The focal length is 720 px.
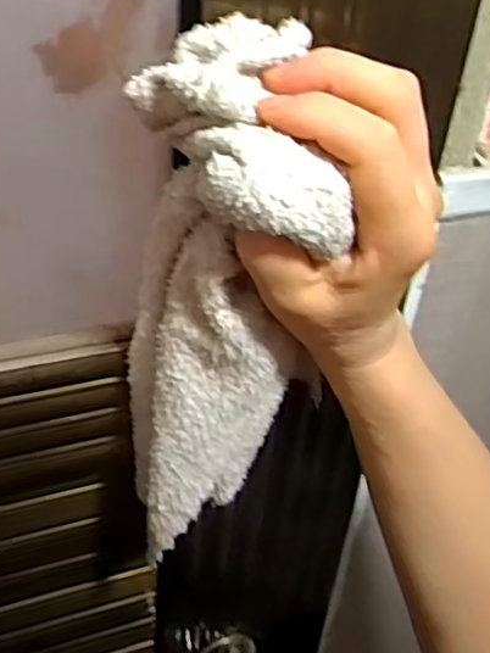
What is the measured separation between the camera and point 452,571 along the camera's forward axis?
36.9 cm

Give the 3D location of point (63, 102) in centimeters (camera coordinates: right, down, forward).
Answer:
(-7.3, -8.9, 28.2)

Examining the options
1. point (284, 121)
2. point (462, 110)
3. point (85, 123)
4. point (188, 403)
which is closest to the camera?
point (284, 121)

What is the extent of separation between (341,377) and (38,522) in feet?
0.659

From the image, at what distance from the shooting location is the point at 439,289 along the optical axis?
434mm

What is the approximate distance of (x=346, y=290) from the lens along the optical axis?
0.286 m

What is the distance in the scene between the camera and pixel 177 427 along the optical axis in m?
0.340

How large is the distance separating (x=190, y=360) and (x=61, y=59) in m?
0.136

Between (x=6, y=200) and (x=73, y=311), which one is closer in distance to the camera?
(x=6, y=200)

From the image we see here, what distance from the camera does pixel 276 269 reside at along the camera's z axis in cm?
27.5

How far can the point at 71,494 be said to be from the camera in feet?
1.361

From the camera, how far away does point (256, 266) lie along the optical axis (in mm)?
275

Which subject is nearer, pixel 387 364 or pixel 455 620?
pixel 387 364

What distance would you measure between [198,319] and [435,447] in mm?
135

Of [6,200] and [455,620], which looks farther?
[455,620]

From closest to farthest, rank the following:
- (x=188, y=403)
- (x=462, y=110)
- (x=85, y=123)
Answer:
(x=85, y=123) < (x=188, y=403) < (x=462, y=110)

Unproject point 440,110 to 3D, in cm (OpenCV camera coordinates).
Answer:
(9.5, -10.5, 34.5)

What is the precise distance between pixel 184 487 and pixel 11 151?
0.177 m

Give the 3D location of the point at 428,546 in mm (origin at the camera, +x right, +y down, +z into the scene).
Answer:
(89, 106, 367)

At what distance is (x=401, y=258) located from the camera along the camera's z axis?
0.899 ft

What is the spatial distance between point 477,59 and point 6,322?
263 millimetres

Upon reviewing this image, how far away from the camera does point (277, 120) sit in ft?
0.839

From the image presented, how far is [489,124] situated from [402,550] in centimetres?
22.7
